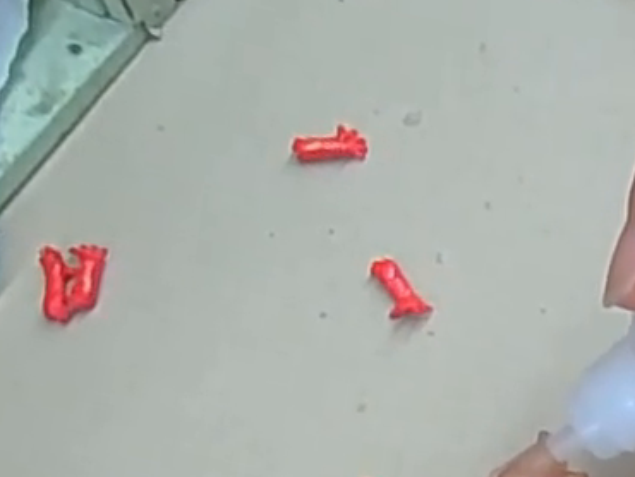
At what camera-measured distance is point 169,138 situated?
1.211 feet

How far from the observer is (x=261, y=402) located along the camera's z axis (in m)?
0.320

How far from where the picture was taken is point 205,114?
14.63 inches

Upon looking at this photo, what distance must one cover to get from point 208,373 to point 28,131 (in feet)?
0.325

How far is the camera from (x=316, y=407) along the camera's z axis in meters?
0.317

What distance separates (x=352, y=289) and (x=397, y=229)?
2.5 cm

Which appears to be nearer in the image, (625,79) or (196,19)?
(625,79)

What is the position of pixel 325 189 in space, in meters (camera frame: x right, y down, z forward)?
(0.003, -0.015, 0.353)

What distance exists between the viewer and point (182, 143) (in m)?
0.367

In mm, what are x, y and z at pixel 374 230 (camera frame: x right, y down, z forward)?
(18, -2, 344)

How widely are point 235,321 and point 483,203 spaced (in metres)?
0.085

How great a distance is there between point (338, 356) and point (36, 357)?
0.089 m

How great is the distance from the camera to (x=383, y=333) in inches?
12.78

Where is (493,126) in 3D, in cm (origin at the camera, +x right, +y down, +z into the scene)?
(5.7, -3.6, 35.6)

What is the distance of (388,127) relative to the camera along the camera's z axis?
14.25 inches

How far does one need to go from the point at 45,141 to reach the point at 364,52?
0.349ft

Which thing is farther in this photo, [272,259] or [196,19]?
[196,19]

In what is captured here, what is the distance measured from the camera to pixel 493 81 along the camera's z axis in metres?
0.364

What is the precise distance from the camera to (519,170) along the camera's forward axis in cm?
34.6

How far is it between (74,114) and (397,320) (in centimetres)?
12.7
